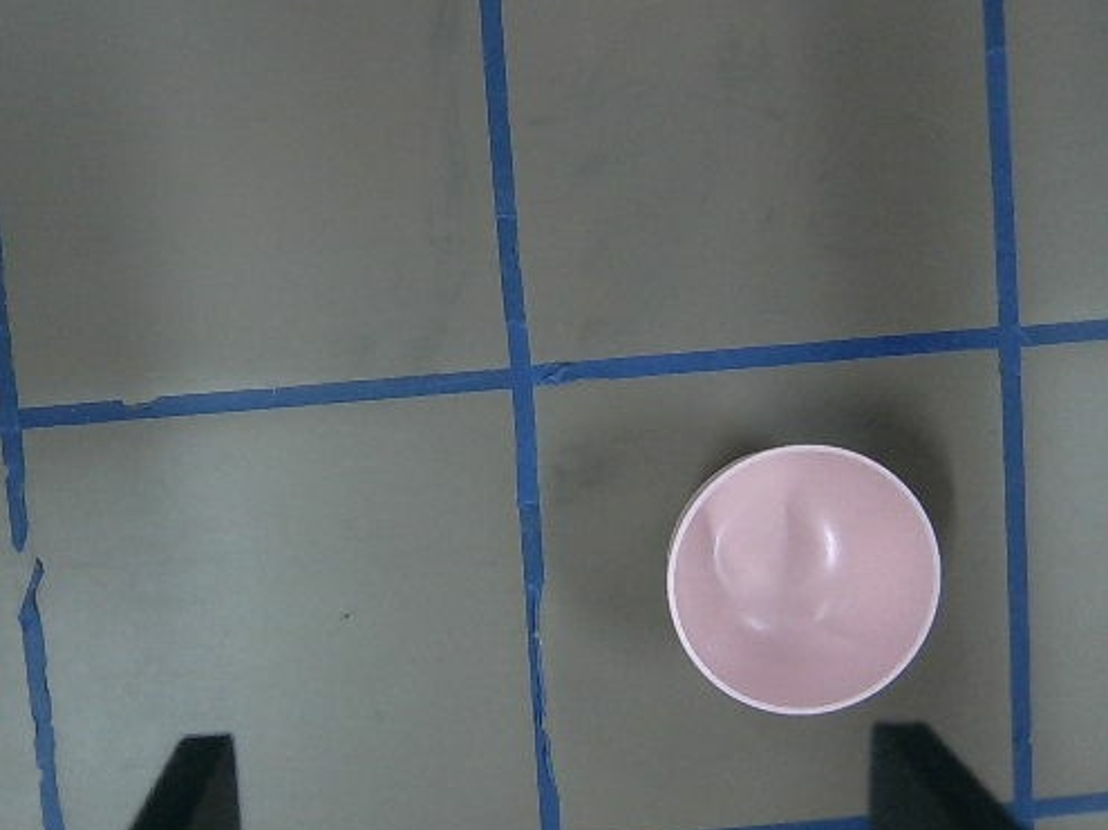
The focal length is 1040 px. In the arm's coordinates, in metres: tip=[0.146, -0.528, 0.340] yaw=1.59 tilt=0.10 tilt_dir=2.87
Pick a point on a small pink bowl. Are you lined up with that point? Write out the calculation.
Small pink bowl: at (806, 578)
Where the gripper would land: (483, 491)
Gap right in the image ≈ 0.155 m
Gap up in the image ≈ -0.047 m
Image right, in the arm's axes = (cos(yaw), sin(yaw)) = (cos(1.59), sin(1.59)) = (-0.019, 1.000)
Image up, in the arm's axes = (-sin(yaw), cos(yaw)) = (-1.000, -0.019)
Move = gap right × image right + gap up × image up = 0.155 × (-0.019, 1.000) + (-0.047) × (-1.000, -0.019) = (0.044, 0.156) m
Goal = tip + move = (0.146, -0.528) + (0.044, 0.156) = (0.190, -0.372) m
Length of the move = √(0.044² + 0.156²) = 0.162 m
Lined up (within 0.02 m)? 0.162 ≥ 0.02, so no
